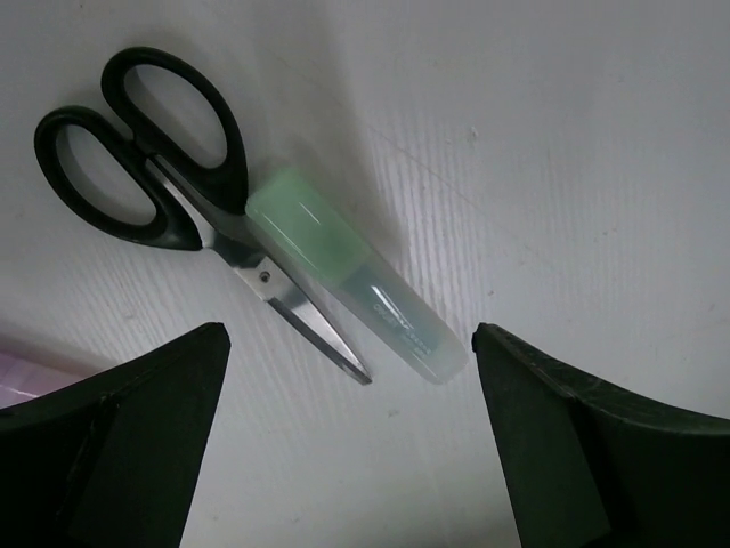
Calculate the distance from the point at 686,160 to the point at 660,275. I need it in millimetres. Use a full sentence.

The Euclidean distance from the point at 686,160 to the point at 660,275 measures 55 millimetres.

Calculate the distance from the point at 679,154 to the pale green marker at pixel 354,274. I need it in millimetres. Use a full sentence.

The Euclidean distance from the point at 679,154 to the pale green marker at pixel 354,274 measures 153 millimetres.

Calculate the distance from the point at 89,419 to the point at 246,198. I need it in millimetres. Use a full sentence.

The Euclidean distance from the point at 89,419 to the point at 246,198 measures 102 millimetres.

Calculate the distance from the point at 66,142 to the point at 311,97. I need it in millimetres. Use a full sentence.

The Euclidean distance from the point at 66,142 to the point at 311,97 measures 83 millimetres.

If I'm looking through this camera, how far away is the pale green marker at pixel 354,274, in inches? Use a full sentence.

The camera sees the pale green marker at pixel 354,274 at a depth of 6.7 inches.

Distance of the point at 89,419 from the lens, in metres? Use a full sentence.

The point at 89,419 has a depth from the camera of 0.075 metres.

